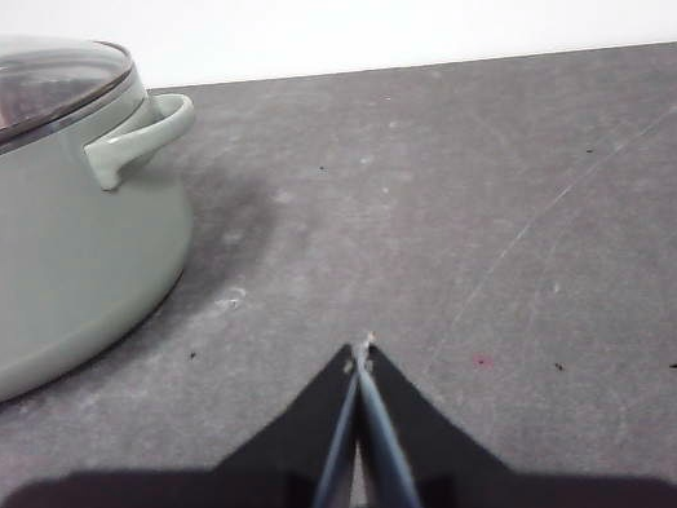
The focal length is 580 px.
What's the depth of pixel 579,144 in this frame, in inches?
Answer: It's roughly 18.8 inches from the lens.
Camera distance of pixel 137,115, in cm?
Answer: Around 32.1 centimetres.
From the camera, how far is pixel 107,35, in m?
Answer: The depth is 0.790 metres.
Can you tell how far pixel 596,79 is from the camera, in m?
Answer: It's 0.598 metres away.
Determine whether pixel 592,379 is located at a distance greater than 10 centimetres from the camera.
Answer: yes
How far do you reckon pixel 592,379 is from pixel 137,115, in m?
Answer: They're about 0.269 metres apart.
